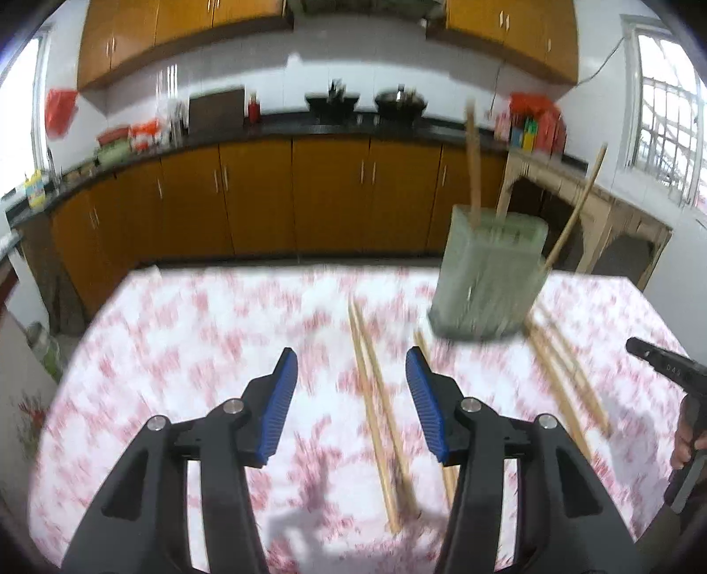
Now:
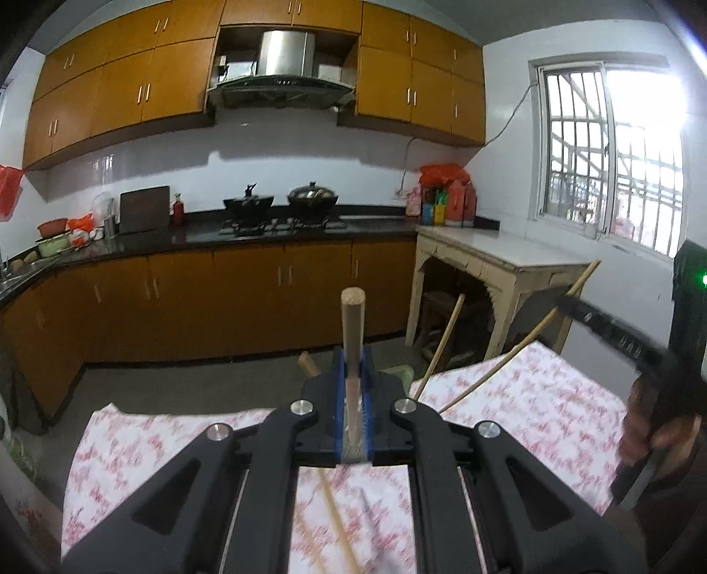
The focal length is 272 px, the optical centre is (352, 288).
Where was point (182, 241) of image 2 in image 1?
[259, 133]
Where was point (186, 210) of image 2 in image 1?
[262, 111]
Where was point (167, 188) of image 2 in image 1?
[241, 90]
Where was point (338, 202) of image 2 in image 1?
[426, 112]
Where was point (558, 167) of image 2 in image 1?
[648, 125]
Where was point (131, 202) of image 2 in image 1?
[201, 106]
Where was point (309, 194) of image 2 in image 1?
[398, 96]
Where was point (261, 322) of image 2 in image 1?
[337, 220]
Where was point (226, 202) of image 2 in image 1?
[308, 100]
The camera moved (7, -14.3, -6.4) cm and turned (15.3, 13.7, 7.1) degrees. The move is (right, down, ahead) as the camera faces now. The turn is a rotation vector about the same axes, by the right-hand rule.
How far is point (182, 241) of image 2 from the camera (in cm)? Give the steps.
In image 1: (259, 133)
Lens distortion: too large to triangulate
Estimated depth ≈ 120.3 cm
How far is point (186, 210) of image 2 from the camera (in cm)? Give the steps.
In image 1: (262, 111)
Lens distortion: too large to triangulate
Estimated depth ≈ 157.1 cm
